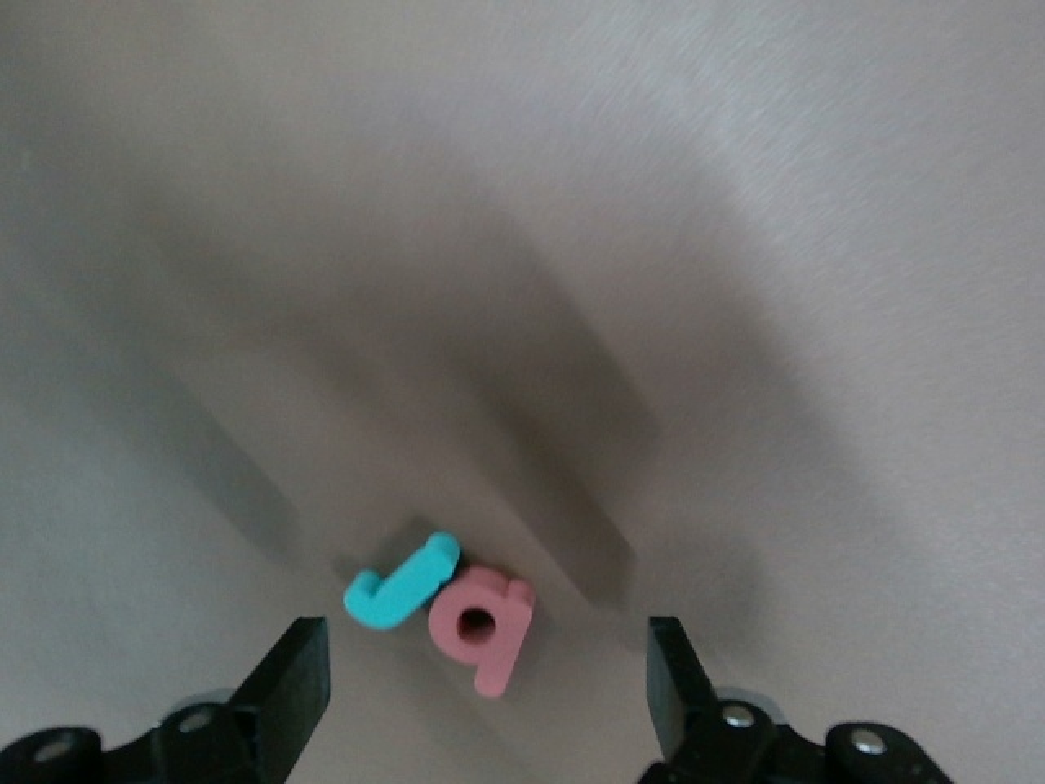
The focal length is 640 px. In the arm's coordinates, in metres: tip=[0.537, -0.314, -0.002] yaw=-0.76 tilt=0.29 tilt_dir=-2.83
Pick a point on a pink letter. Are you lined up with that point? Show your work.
Pink letter: at (480, 616)
Going straight down, the gripper lands at: (487, 638)
Gap right in the image ≈ -0.003 m
Gap up in the image ≈ 0.004 m
Image right, in the arm's axes = (cos(yaw), sin(yaw)) = (cos(-0.76), sin(-0.76)) = (0.725, -0.689)
Image up, in the arm's axes = (-sin(yaw), cos(yaw)) = (0.689, 0.725)
Move = gap right × image right + gap up × image up = -0.003 × (0.725, -0.689) + 0.004 × (0.689, 0.725) = (0.001, 0.005) m
Target = tip + move = (0.537, -0.314) + (0.001, 0.005) = (0.538, -0.309) m
Length of the move = √(0.001² + 0.005²) = 0.005 m
Lined up (within 0.02 m)? 0.005 < 0.02, so yes
